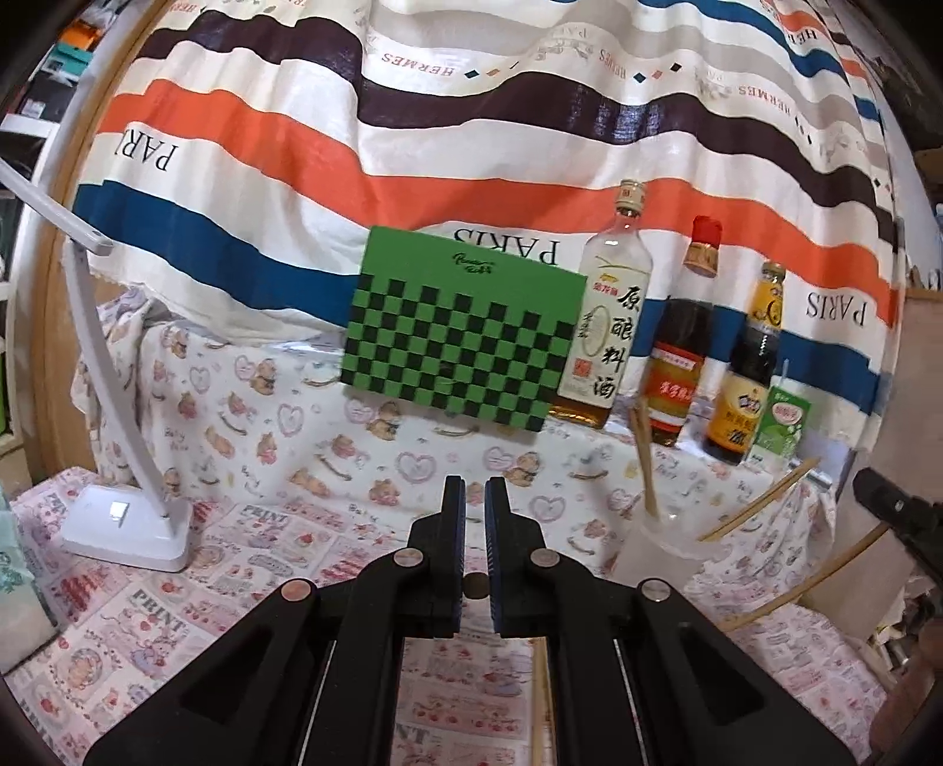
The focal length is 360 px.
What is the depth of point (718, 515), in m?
0.332
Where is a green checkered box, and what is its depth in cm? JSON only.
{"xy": [461, 336], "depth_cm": 27.2}
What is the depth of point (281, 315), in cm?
33.9
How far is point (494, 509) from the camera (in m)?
0.100
